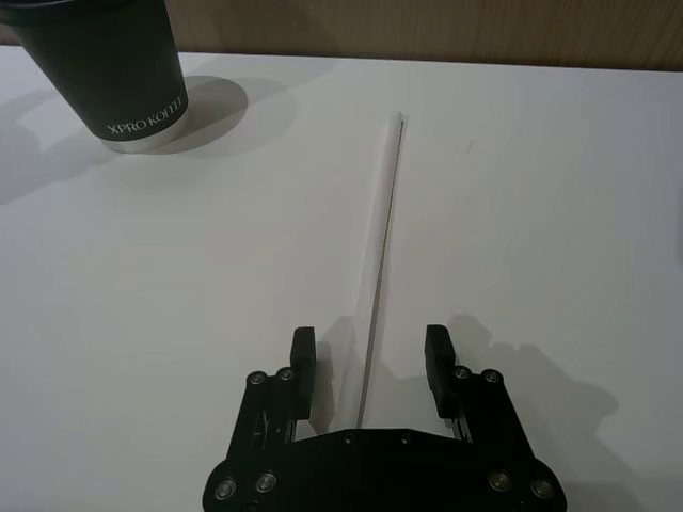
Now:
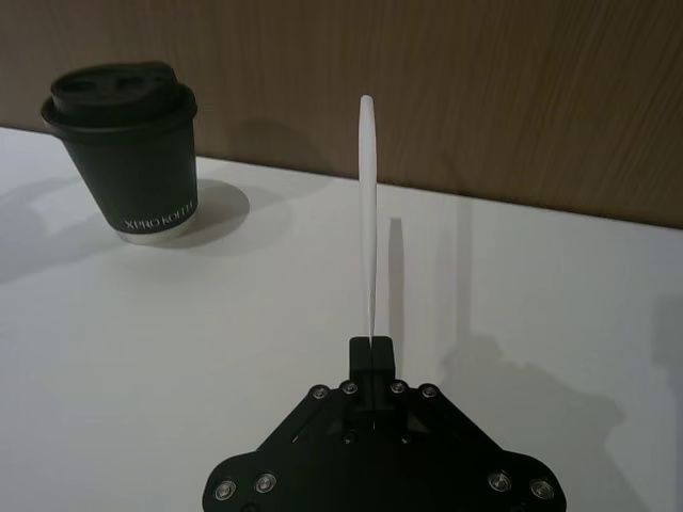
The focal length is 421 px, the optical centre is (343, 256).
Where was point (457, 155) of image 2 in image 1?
[483, 16]
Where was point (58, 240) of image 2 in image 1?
[46, 157]
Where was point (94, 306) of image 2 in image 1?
[93, 222]
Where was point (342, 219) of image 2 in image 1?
[351, 104]
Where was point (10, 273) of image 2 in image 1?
[2, 196]
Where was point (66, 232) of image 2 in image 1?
[54, 147]
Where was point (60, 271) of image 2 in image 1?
[53, 189]
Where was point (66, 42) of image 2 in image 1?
out of view
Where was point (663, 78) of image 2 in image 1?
out of view
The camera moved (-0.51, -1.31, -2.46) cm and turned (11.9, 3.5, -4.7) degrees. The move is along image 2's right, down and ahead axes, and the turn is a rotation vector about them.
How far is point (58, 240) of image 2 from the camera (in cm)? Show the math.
In image 1: (46, 157)
Lens distortion: small
Without the rotation = (46, 157) rotated by (-11.9, -3.5, 4.7) degrees = (22, 219)
Shift in x = 22 − 58 = -36 px
Pixels from centre = 22 − 343 = -321 px
Depth = (focal length × move right − pixels from centre × move ahead) ÷ shift = (421 × (-0.51) − (-321) × (-2.46)) ÷ (-36) = (-214.71 − 789.66) ÷ (-36) = -1004.37 ÷ (-36) = 27.9 cm
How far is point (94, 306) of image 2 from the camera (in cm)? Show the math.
In image 1: (93, 222)
Lens distortion: small
Without the rotation = (93, 222) rotated by (-11.9, -3.5, 4.7) degrees = (57, 288)
Shift in x = 57 − 94 = -37 px
Pixels from centre = 57 − 343 = -286 px
Depth = (focal length × move right − pixels from centre × move ahead) ÷ shift = (421 × (-0.51) − (-286) × (-2.46)) ÷ (-37) = (-214.71 − 703.56) ÷ (-37) = -918.27 ÷ (-37) = 24.8 cm
